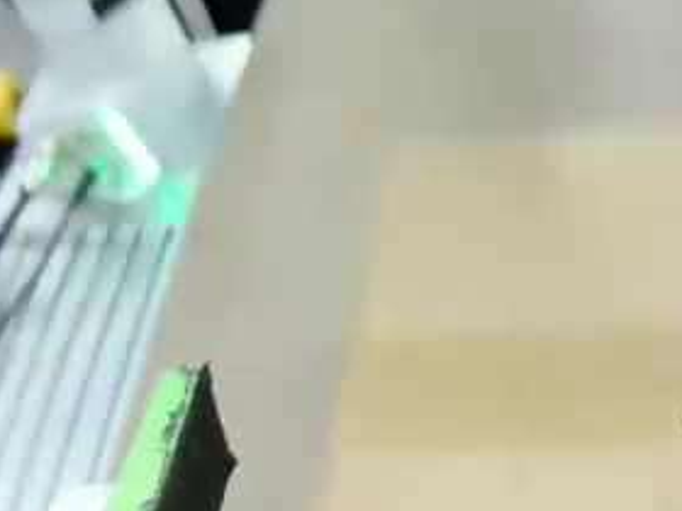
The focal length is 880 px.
More than 200 mm between the camera and the box at [663, 368]? (Y/N) Y.
Estimate the camera's range to point [468, 504]. 276 mm.
Between point [317, 108] and point [354, 500], which is at greater depth? Point [317, 108].
